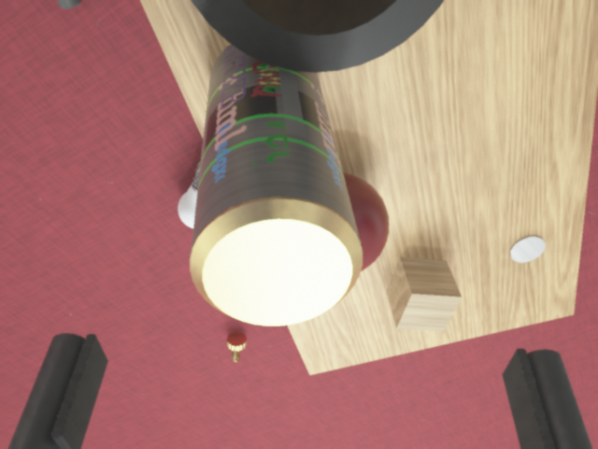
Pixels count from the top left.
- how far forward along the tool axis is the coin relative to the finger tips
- 167 millimetres
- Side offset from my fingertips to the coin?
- Right: 143 millimetres
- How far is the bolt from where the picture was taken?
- 375 millimetres
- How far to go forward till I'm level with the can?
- 39 millimetres
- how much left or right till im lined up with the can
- Left: 10 millimetres
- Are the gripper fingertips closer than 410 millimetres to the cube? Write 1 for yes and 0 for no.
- 1
